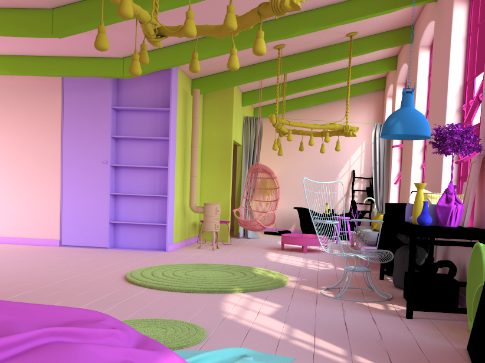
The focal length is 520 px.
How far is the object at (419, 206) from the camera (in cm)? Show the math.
Edges: (420, 182), (417, 224)
Physical size ≈ 38.7 cm
Size in the image = √((420 - 417)² + (224 - 182)²) = 42 px
Depth = focal length · physical size / size in the image = 520 · 38.7 / 42 = 479.1 cm
